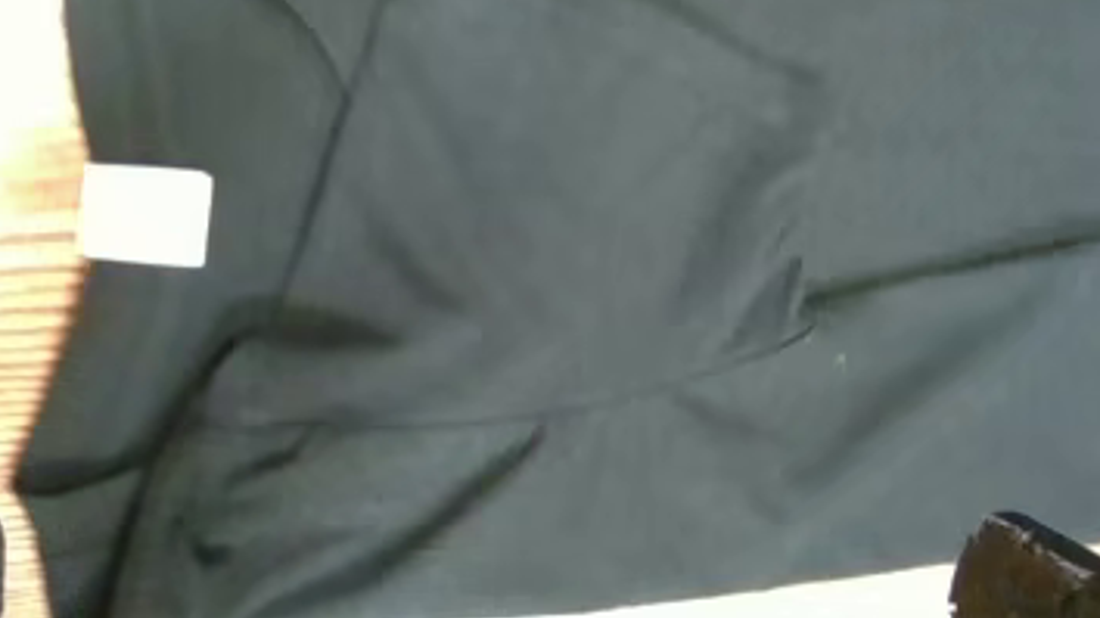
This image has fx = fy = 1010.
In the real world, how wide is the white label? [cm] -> 3.6 cm.
